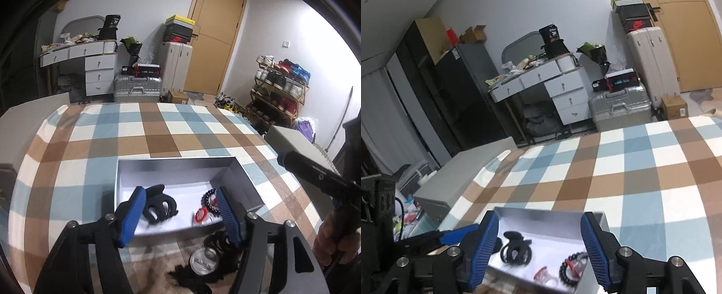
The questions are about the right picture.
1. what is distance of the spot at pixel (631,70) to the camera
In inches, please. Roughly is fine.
About 44 in.
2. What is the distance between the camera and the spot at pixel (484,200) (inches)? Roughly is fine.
About 18 in.
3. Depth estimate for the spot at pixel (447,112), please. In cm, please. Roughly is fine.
About 235 cm.
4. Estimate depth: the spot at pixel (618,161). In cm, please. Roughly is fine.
About 36 cm.
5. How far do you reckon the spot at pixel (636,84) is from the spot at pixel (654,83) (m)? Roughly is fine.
About 0.25 m.
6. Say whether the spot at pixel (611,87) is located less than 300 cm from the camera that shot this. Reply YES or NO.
YES.
